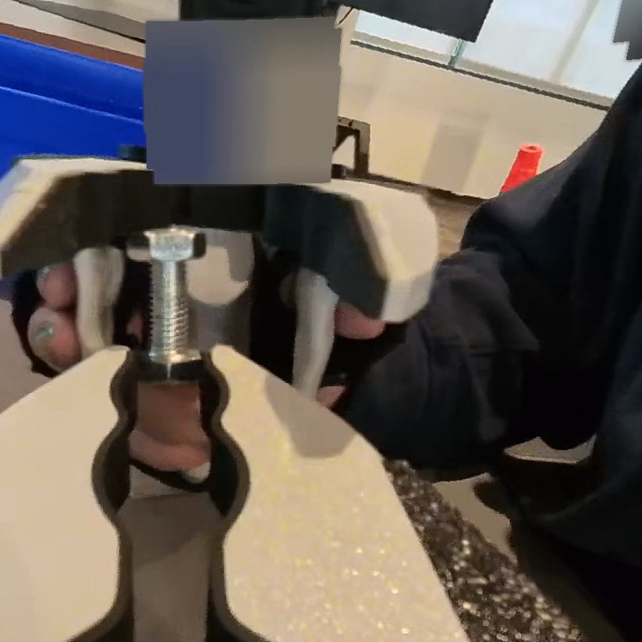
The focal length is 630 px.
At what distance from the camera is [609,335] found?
13.87 inches

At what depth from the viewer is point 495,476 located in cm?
34.9

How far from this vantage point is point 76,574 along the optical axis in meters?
0.068

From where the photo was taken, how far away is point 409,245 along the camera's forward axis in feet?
0.362

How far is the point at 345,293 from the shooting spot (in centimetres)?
11.2

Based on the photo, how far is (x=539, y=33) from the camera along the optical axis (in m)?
4.415

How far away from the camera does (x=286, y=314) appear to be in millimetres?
181

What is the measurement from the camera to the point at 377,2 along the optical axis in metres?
2.873

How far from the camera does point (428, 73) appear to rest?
14.043ft
